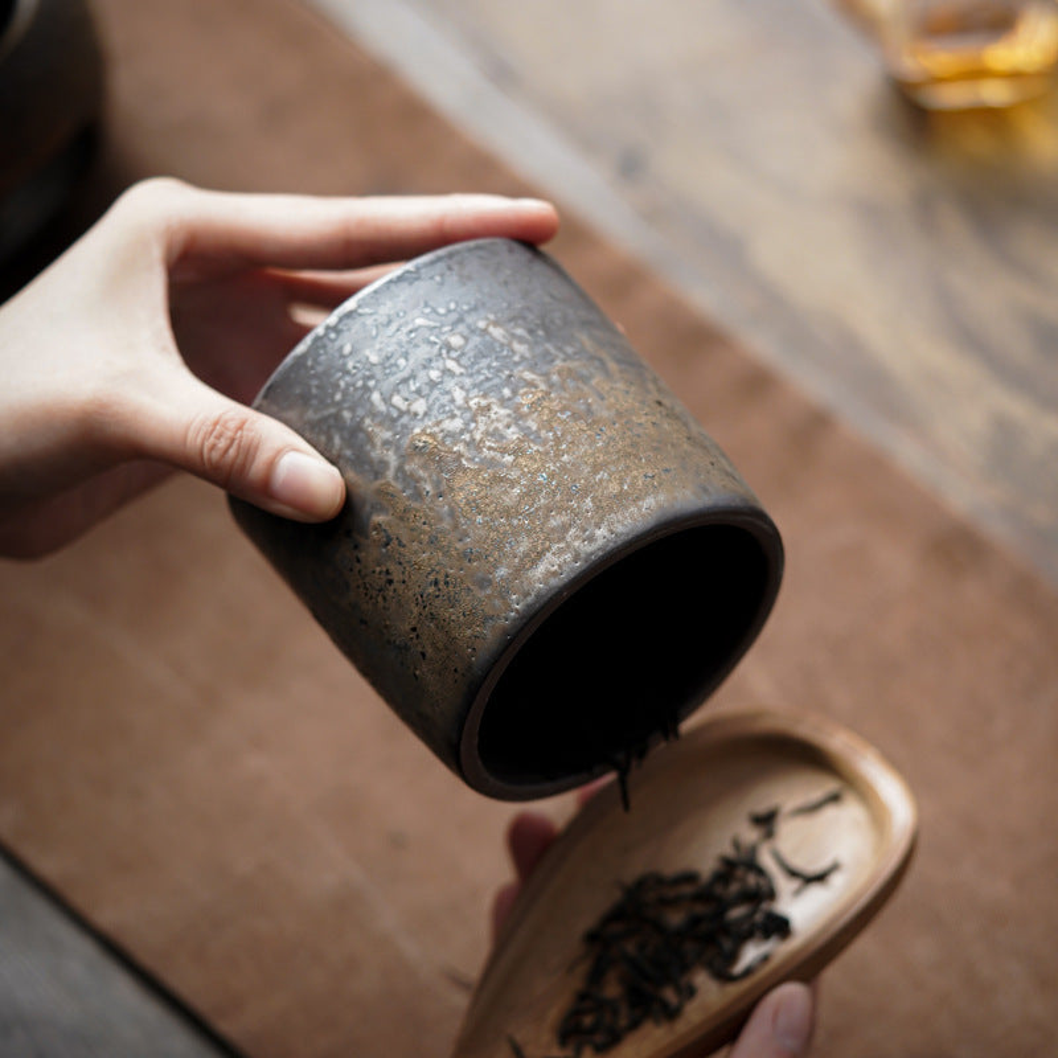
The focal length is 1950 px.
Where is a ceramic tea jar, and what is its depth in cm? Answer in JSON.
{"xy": [517, 521], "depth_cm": 36.7}
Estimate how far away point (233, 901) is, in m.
0.513
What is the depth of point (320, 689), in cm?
53.9
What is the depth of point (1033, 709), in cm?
52.1
